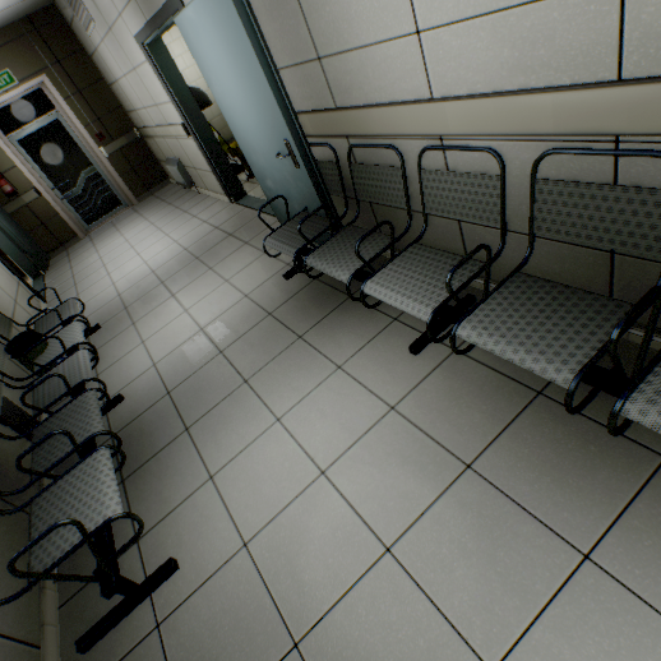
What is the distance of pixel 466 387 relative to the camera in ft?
7.10

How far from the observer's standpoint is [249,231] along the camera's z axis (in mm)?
4801

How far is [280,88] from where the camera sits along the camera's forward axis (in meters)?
2.61

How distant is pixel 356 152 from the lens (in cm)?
272

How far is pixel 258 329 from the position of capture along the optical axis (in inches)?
128

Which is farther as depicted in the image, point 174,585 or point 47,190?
point 47,190

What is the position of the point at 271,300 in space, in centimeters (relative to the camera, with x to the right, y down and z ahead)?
(-52, -26, 350)

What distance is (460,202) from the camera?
2148 millimetres

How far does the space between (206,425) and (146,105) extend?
5.73 metres

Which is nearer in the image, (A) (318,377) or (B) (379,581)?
(B) (379,581)

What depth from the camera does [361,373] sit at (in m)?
2.50

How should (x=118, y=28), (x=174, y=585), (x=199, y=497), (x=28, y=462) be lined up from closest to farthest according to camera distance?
(x=174, y=585) → (x=199, y=497) → (x=28, y=462) → (x=118, y=28)

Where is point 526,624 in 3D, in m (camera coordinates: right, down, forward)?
(0.65, 0.98, 1.43)

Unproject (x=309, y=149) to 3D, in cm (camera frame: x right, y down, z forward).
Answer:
(-16, -128, 285)

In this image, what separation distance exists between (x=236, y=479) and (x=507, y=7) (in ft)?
8.01

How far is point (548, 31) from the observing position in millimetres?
1418

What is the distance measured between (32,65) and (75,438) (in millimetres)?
7524

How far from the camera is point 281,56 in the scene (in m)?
2.66

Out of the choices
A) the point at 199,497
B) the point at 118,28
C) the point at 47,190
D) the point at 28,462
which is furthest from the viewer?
the point at 47,190

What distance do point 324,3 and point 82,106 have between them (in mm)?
7168

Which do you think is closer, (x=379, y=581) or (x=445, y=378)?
(x=379, y=581)

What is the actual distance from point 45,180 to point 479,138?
27.4 ft

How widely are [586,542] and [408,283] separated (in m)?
1.30
